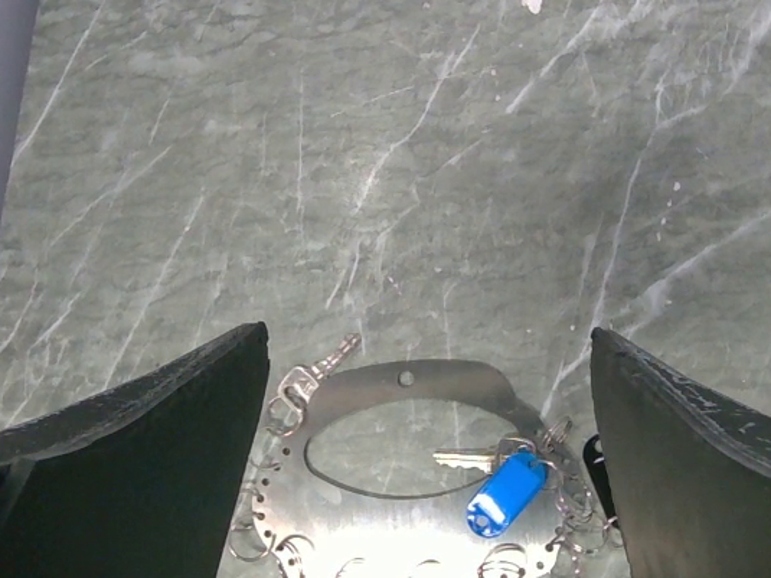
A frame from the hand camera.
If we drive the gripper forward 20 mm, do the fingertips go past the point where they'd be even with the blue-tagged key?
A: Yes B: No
B

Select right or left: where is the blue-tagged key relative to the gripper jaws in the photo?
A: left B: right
B

